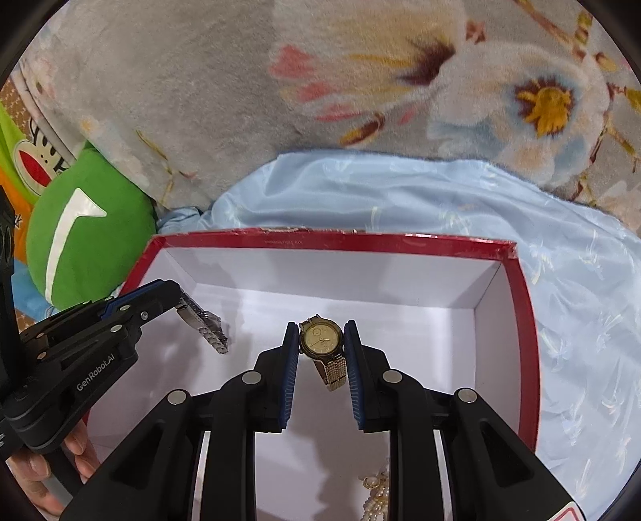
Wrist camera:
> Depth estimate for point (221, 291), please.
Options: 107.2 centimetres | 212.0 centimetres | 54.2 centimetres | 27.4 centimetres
27.4 centimetres
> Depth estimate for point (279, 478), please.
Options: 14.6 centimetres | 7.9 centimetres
14.6 centimetres
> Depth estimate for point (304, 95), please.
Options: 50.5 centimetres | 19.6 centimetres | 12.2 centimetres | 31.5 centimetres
19.6 centimetres
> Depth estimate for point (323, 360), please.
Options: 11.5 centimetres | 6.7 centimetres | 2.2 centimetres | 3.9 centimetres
11.5 centimetres
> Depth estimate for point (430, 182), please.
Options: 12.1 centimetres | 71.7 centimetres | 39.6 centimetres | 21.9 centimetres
21.9 centimetres
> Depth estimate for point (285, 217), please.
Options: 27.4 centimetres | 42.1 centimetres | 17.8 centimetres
27.4 centimetres
